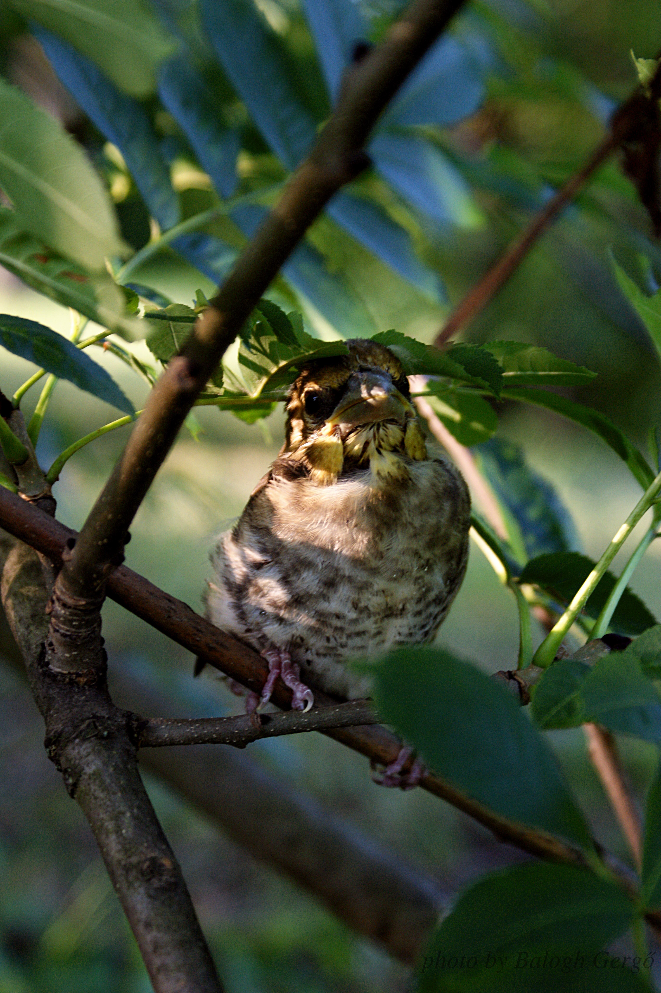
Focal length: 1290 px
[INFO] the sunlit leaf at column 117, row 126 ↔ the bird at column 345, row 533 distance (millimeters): 145
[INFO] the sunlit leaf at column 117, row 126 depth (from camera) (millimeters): 402
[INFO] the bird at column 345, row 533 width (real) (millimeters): 71
